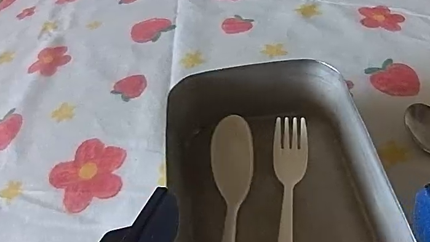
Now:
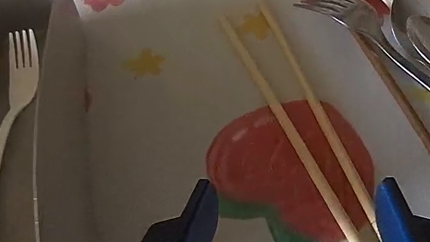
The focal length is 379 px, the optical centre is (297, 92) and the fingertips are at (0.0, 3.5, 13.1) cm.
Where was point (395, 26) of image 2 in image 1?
out of view
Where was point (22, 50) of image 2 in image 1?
[290, 134]
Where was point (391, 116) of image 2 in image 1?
out of view
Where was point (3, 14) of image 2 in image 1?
[253, 96]
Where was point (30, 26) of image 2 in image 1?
[301, 115]
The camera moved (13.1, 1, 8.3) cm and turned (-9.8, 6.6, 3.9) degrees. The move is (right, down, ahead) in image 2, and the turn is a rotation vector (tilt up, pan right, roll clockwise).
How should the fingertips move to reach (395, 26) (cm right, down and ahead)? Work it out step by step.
Same point in image 1: out of view, so can't triangulate
Estimated depth ≈ 21.7 cm
Right of the camera ≈ 5.8 cm
Down from the camera ≈ -3.9 cm
From the fingertips = (right, down, depth) − fingertips = (5.8, -3.9, 21.7) − (0.0, 3.5, 13.1) = (5.8, -7.4, 8.6) cm
Between the fingers? no
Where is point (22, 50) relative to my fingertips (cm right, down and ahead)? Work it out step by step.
Same point in image 1: (290, 134)
Lens distortion: too large to triangulate
Estimated depth ≈ 18.5 cm
Right of the camera ≈ -16.7 cm
Down from the camera ≈ -2.6 cm
From the fingertips = (right, down, depth) − fingertips = (-16.7, -2.6, 18.5) − (0.0, 3.5, 13.1) = (-16.7, -6.1, 5.4) cm
Between the fingers? no
